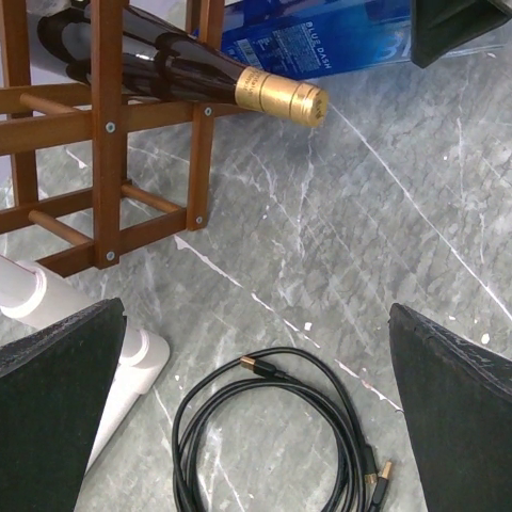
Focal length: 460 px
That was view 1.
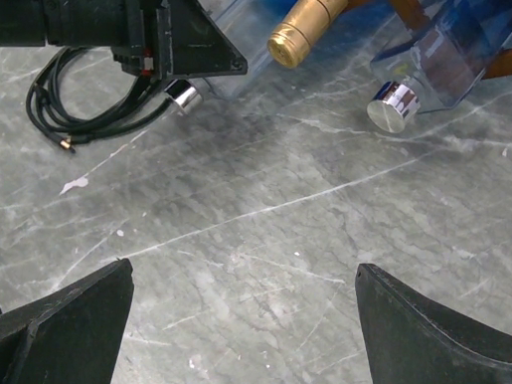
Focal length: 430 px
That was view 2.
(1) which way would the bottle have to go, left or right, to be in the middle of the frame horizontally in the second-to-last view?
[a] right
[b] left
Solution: [a] right
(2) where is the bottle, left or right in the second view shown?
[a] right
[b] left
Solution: [a] right
